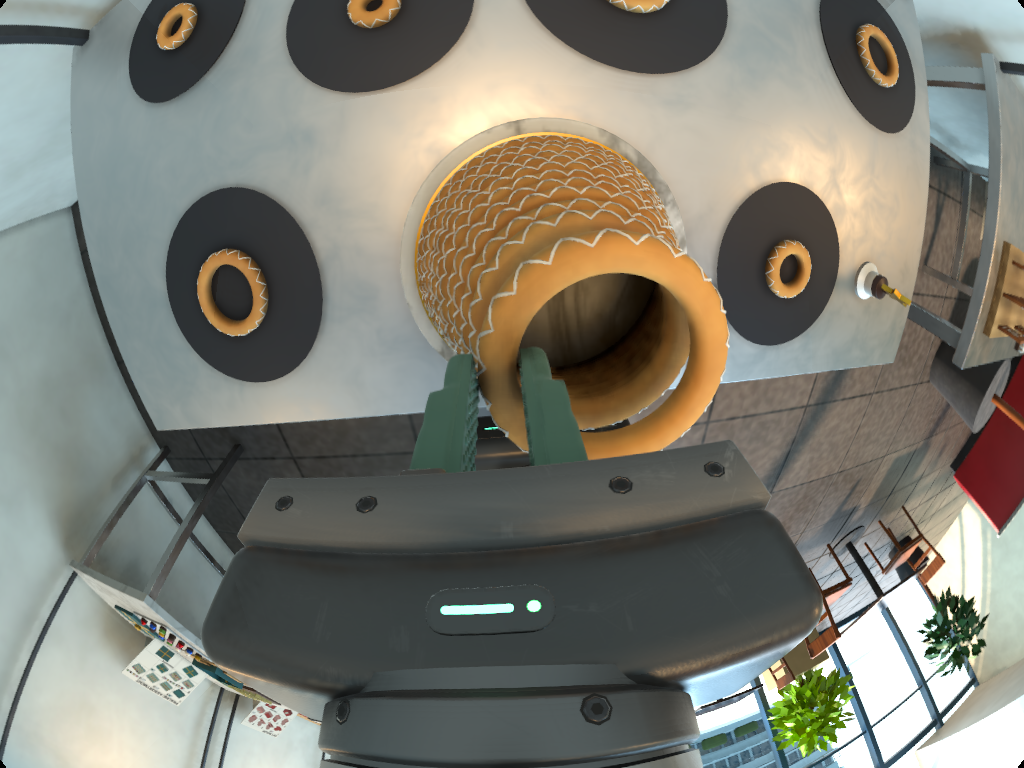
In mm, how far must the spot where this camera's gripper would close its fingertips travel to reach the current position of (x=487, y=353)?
17

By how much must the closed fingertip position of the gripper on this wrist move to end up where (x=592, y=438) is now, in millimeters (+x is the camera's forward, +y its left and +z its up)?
(17, -45, -32)

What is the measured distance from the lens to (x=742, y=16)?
21.5 centimetres

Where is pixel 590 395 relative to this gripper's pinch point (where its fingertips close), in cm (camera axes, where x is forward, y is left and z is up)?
(7.2, -5.5, -1.3)

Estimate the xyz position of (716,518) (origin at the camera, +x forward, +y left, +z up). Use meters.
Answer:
(0.060, -0.037, -0.025)

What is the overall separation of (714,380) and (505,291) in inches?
4.01

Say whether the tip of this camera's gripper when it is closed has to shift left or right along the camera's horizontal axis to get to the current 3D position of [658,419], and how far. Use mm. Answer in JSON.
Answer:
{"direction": "right", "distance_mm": 76}

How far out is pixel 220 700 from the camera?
1.22m

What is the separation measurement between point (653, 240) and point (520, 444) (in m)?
0.10

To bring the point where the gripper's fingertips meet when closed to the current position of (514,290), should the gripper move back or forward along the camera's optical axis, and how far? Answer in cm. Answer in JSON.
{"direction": "back", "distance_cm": 2.8}

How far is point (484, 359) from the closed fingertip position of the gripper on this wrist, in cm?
1.5

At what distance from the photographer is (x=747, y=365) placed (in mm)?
434

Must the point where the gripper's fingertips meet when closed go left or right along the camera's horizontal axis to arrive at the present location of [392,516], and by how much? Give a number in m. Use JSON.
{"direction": "left", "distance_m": 0.017}

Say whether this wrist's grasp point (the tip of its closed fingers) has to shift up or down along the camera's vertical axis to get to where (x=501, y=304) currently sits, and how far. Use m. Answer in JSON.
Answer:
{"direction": "up", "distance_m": 0.024}

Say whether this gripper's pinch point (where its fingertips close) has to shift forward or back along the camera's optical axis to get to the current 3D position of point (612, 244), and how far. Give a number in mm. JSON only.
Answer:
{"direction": "back", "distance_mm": 36}

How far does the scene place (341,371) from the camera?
16.27 inches

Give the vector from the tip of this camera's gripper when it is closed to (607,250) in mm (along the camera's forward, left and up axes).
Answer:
(-35, -40, 42)

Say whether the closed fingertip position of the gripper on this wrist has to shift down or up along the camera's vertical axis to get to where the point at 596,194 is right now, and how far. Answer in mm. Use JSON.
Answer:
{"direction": "up", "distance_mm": 93}

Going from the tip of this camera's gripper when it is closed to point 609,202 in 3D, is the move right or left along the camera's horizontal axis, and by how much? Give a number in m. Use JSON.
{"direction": "right", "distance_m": 0.054}

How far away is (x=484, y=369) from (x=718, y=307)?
100 mm
